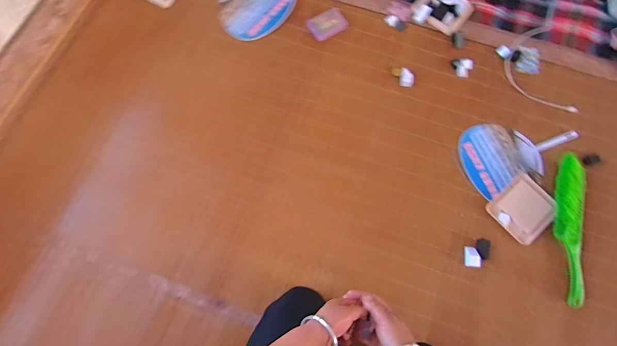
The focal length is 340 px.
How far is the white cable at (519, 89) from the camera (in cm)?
96.7
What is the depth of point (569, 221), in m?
0.803
